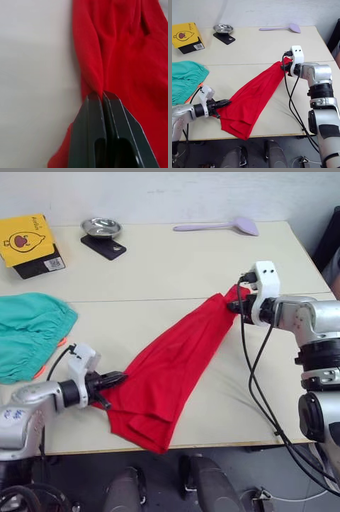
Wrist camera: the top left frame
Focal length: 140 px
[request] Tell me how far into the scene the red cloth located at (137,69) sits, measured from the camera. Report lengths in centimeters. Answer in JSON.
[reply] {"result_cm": 13.1}
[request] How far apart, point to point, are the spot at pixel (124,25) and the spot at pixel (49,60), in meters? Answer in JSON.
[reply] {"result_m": 0.100}
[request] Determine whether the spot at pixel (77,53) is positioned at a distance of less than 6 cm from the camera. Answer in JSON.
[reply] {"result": false}
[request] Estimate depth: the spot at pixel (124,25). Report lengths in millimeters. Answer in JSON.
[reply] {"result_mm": 157}
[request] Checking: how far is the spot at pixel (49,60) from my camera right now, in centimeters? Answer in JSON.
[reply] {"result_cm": 11.1}
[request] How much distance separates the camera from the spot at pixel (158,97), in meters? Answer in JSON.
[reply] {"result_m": 0.119}
